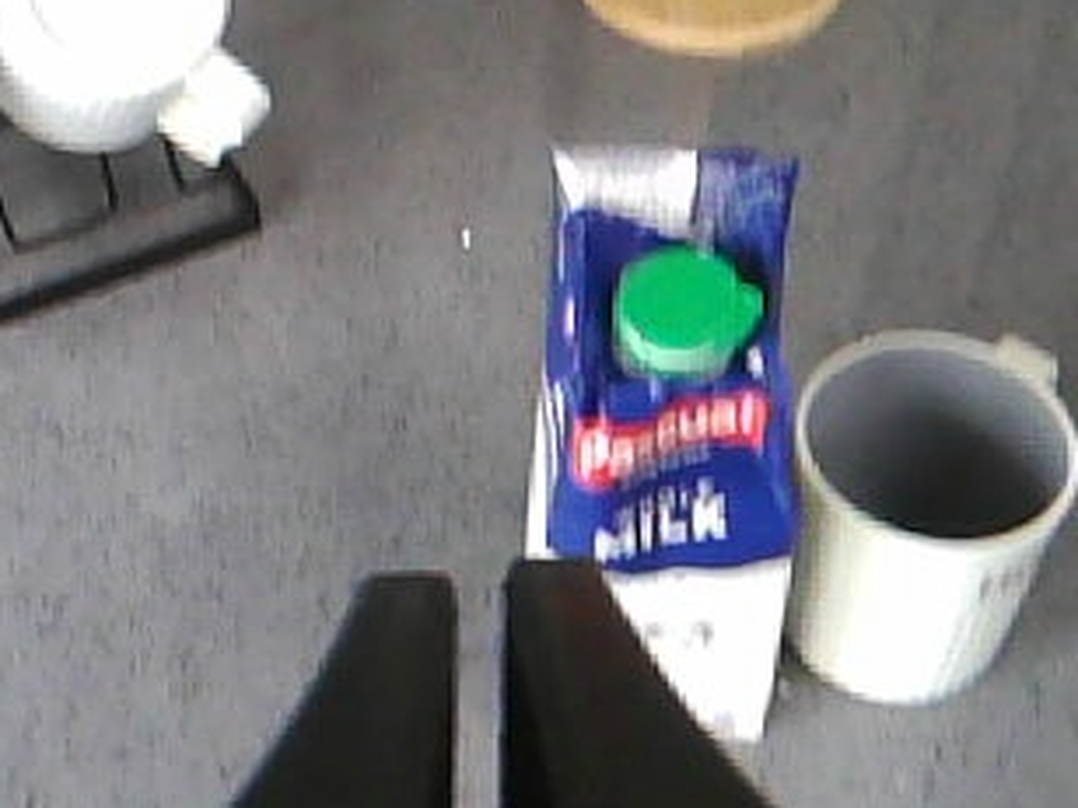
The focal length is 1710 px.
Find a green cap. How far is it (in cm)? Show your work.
Location: (684, 309)
Endpoints: (614, 311), (761, 311)
Size in pixels = 761 - 614 = 147 px
Physical size ~ 3.6 cm
Depth = focal length * physical size / size in pixels = 1710 * 3.6 / 147 = 41.9 cm
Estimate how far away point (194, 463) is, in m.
0.63
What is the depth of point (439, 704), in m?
0.09
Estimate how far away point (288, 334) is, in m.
0.67
